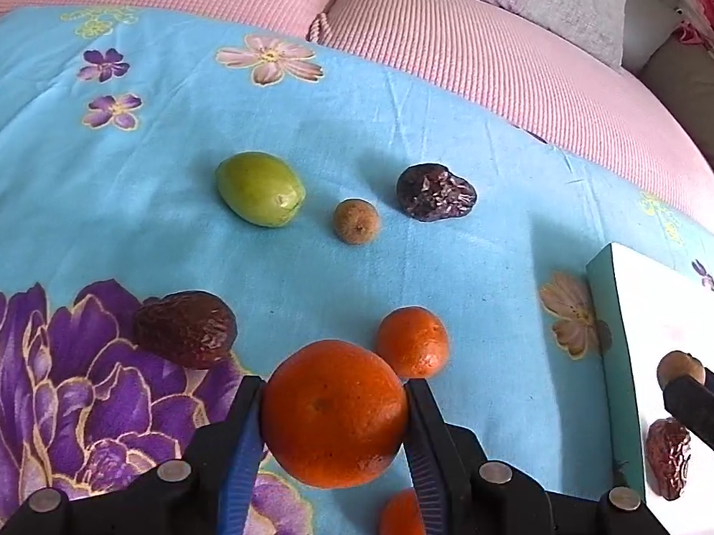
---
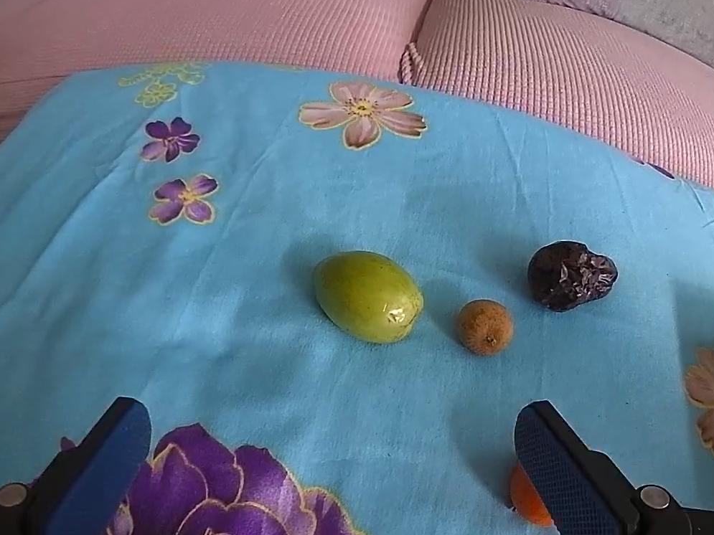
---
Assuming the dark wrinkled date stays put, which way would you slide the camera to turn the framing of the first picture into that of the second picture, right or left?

left

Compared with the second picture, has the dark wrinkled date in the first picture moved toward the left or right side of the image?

left

